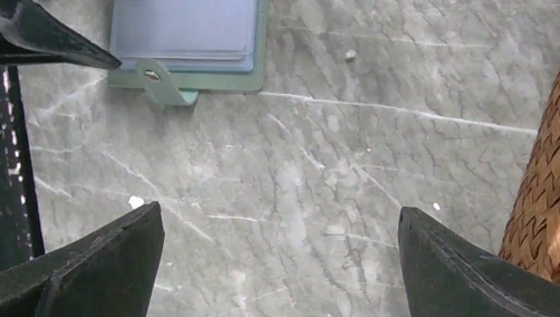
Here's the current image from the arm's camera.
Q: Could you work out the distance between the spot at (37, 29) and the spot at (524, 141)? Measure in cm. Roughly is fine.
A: roughly 25 cm
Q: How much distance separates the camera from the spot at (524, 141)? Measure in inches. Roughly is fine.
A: roughly 10 in
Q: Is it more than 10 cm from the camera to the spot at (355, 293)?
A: yes
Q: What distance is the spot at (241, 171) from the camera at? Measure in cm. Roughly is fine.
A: roughly 29 cm
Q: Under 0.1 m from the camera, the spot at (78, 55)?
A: no
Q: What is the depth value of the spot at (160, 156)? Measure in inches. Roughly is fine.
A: roughly 12 in
